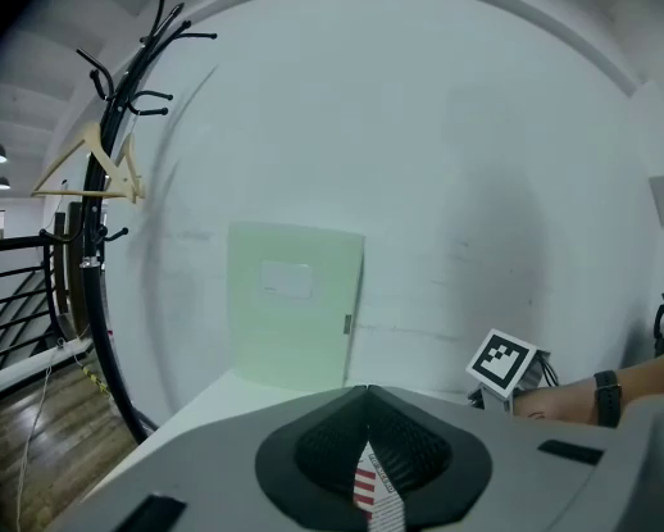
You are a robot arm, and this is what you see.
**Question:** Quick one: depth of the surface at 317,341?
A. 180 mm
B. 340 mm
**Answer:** B

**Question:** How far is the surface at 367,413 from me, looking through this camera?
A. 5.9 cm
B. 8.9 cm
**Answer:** B

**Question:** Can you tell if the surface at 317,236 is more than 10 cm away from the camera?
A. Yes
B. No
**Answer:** A

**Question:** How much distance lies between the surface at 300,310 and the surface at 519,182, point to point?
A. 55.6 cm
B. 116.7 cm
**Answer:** A

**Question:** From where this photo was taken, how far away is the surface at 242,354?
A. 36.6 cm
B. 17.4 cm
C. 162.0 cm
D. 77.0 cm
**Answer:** A

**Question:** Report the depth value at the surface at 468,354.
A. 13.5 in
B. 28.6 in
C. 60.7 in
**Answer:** A

